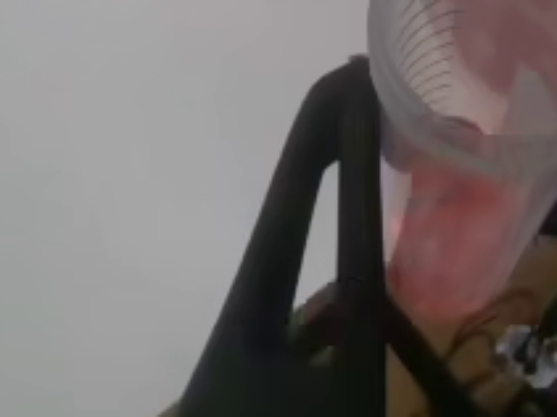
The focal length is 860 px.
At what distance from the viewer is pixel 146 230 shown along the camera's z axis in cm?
32.1

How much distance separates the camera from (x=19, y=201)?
0.29 m

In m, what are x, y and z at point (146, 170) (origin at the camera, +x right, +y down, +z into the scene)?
(-0.043, -0.014, 0.302)

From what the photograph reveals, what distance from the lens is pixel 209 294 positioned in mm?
363

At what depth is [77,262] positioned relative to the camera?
1.035ft

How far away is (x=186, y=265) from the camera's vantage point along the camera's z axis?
0.34 m

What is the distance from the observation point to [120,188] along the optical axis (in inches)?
11.87

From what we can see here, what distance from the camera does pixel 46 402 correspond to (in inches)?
14.13

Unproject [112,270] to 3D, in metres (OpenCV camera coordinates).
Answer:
(-0.058, 0.022, 0.326)

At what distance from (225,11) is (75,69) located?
4.9 centimetres

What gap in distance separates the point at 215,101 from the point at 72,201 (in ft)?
0.19

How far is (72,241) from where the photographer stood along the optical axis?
308 millimetres

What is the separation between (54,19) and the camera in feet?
0.81

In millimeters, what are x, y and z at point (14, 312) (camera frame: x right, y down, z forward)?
(-89, 35, 317)
